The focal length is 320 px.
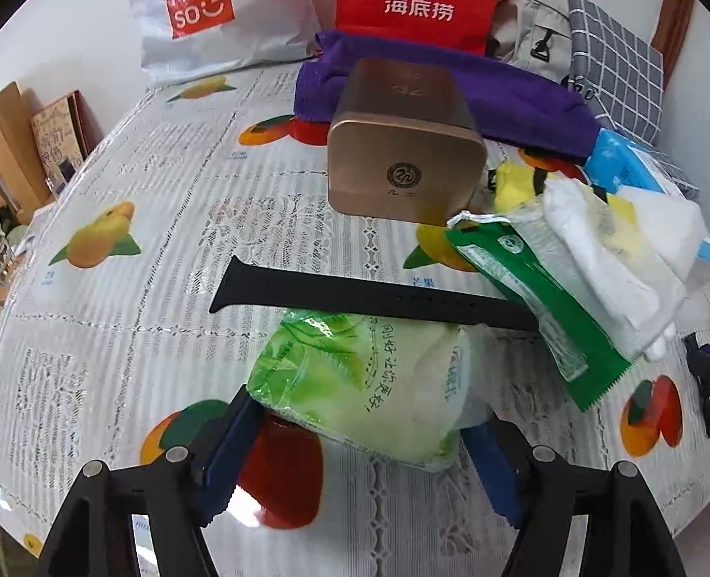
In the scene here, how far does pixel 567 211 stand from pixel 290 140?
0.658 feet

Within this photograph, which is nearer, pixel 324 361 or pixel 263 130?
pixel 324 361

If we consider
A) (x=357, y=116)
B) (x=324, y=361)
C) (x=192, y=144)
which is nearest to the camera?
(x=324, y=361)

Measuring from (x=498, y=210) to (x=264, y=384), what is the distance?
153 mm

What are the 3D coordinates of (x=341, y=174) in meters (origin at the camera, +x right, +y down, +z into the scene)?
(-0.008, -0.060, 0.162)

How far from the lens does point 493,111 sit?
229 millimetres

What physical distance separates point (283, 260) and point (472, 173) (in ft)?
0.36

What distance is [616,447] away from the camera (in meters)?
0.11

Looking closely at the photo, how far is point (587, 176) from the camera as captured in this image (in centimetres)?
25.1

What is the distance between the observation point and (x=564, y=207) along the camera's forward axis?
0.438ft

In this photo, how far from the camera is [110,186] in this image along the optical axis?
0.20 metres

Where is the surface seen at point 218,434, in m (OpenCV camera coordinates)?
(-0.037, 0.039, 0.075)

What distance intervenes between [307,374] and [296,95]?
0.24m

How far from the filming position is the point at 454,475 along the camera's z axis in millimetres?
111

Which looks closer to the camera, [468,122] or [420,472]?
[420,472]

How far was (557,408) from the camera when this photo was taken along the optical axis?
0.415ft

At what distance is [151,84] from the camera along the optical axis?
1.063ft

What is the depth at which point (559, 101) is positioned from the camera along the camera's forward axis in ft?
1.06

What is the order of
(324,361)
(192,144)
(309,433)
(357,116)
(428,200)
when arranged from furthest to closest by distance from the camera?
(192,144), (428,200), (357,116), (309,433), (324,361)

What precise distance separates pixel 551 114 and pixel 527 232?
12.39 inches

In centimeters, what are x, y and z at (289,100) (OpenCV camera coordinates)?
(-6.4, -18.6, 27.1)

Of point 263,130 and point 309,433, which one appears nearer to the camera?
point 309,433

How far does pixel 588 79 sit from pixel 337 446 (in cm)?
54.1
